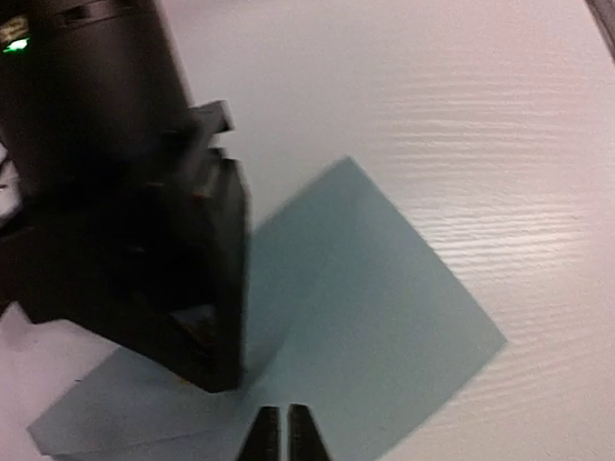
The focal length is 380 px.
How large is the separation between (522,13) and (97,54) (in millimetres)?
226

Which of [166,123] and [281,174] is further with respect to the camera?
[281,174]

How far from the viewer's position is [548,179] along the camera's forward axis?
0.158 m

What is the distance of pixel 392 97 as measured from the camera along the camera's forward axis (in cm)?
17.1

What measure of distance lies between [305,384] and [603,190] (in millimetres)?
177

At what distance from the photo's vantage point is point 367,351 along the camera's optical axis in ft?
0.494

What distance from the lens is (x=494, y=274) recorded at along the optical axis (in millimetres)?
153

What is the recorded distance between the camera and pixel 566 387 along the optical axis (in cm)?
14.0

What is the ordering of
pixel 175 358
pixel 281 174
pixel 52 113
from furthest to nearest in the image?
pixel 281 174, pixel 175 358, pixel 52 113

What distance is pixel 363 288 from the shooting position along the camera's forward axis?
156 mm

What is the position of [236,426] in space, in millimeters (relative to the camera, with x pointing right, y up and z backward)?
(-30, -85, -147)

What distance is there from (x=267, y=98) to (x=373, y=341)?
0.122 meters

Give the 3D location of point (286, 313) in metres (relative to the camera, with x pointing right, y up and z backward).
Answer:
(-0.009, -0.035, -0.156)

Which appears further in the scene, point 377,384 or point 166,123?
point 377,384

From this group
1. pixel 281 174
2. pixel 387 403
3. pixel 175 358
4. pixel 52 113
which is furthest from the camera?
pixel 281 174

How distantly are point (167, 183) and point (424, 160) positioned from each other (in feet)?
0.403

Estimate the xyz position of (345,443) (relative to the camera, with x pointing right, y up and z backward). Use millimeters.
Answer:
(17, -91, -144)

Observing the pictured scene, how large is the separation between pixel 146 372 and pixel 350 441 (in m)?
0.096

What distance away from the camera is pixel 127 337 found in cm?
11.0

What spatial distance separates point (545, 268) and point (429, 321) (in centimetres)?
6.2

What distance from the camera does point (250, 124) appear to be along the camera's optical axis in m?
0.173

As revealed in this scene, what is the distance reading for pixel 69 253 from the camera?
8.5cm
